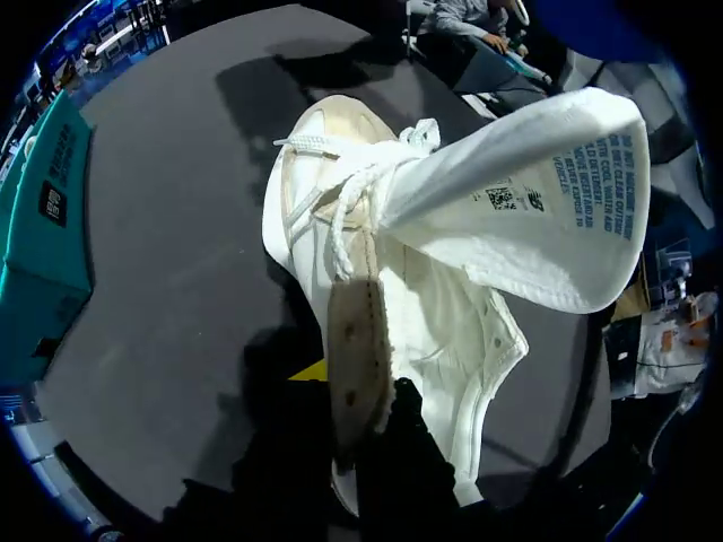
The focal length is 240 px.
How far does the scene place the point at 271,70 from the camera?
25.2 centimetres

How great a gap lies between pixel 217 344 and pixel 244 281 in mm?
61

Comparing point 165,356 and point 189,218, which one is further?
point 189,218

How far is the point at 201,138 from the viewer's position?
0.689 ft

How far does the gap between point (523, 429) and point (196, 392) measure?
0.380 m

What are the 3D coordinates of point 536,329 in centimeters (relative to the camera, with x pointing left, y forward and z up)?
(-23.0, 22.8, -7.6)

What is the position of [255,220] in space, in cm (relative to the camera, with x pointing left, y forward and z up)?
(8.8, 20.1, 4.4)

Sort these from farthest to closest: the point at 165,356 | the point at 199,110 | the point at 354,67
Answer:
the point at 354,67, the point at 199,110, the point at 165,356

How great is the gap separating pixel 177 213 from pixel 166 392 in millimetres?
176

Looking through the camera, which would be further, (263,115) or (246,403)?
(263,115)

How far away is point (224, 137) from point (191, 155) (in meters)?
0.044

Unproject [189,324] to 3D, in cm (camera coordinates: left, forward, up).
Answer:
(14.5, 17.2, -4.9)

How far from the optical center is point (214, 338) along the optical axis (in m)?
0.174

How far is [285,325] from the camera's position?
7.38 inches

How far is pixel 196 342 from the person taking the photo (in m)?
0.170

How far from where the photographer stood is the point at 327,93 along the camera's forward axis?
0.252 m

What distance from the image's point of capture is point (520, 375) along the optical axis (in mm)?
212

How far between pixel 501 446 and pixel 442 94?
51.9 centimetres

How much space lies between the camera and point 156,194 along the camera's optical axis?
0.615ft

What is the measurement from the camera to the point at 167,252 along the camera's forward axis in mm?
180

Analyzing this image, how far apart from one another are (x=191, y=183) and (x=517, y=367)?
16.43 inches

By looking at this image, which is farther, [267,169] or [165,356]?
[267,169]

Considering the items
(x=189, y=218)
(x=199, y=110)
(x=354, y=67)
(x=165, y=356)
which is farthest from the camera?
(x=354, y=67)
